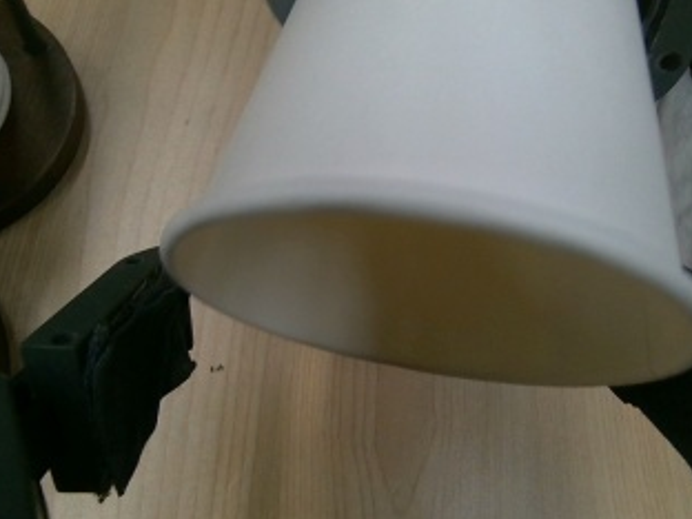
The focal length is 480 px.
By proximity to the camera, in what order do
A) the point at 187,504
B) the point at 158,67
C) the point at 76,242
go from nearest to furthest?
the point at 187,504 < the point at 76,242 < the point at 158,67

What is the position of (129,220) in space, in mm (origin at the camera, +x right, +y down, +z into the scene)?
(-81, -15, 180)

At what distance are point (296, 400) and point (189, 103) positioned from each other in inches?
5.05

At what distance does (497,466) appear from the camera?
17.3 cm

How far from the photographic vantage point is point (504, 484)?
17.1 cm

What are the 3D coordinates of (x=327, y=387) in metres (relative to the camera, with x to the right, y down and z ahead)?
(-0.007, 0.046, 0.172)

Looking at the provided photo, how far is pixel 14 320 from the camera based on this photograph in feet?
0.530

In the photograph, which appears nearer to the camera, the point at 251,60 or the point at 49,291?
the point at 49,291

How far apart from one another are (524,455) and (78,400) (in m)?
0.160

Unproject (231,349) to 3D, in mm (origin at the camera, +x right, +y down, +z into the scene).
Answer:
(-41, 32, 171)

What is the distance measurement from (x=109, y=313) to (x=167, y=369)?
0.017 metres

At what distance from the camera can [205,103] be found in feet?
0.661

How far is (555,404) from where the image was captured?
18.4 cm

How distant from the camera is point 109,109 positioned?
19.3 centimetres

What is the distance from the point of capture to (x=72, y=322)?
0.220ft

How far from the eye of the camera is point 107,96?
0.195 m

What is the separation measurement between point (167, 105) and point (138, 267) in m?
0.139

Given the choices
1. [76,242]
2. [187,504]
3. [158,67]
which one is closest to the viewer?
[187,504]

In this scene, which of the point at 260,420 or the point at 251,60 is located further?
the point at 251,60

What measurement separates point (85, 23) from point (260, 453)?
0.192 meters

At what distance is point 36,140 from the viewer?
17.3 centimetres

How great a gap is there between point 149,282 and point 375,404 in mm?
115
